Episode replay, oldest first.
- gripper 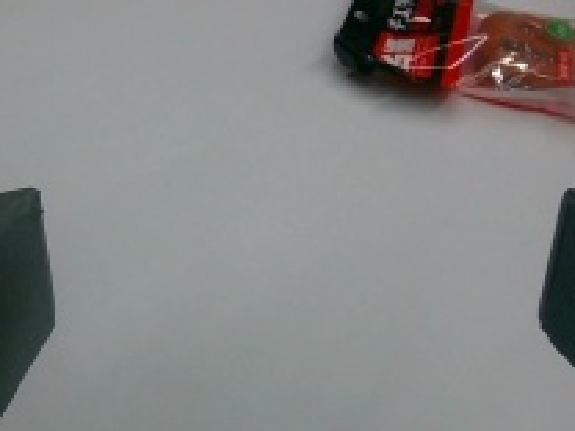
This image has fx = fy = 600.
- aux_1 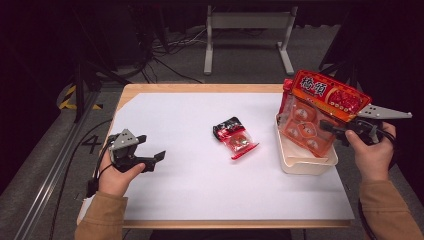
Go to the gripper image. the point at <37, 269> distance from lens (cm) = 9
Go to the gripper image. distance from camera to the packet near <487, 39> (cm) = 32
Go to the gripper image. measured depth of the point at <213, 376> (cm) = 20
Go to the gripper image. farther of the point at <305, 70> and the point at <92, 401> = point at <305, 70>
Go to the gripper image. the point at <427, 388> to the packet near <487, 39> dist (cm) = 20
